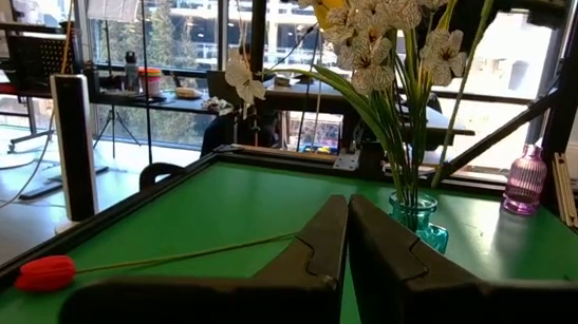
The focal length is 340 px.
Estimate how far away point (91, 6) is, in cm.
295.2
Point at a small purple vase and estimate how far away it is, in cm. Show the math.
Position in the image: (524, 178)
Edges: (518, 213), (533, 145)
Span in the image = sqrt((533 - 518)^2 + (213 - 145)^2) = 70 px
True span: about 13.7 cm
Depth = focal length * true span / span in the image = 340 * 13.7 / 70 = 66.5 cm
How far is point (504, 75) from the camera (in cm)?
316.1
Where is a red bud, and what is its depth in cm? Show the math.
Position in the image: (44, 272)
Edges: (44, 256), (44, 291)
Span in the image = 291 - 256 = 35 px
True span: about 3.5 cm
Depth = focal length * true span / span in the image = 340 * 3.5 / 35 = 34.0 cm
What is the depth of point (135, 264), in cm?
40.0
